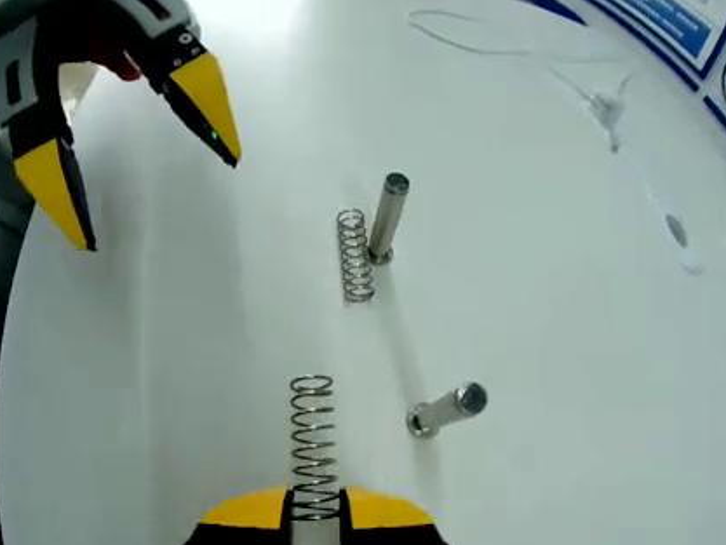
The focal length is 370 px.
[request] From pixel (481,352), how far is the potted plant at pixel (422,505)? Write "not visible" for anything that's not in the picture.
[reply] not visible
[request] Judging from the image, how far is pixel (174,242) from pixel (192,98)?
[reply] They're about 100 mm apart.
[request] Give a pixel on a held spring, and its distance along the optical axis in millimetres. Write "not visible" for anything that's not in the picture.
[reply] (312,441), 151 mm
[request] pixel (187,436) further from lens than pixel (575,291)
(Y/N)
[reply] N
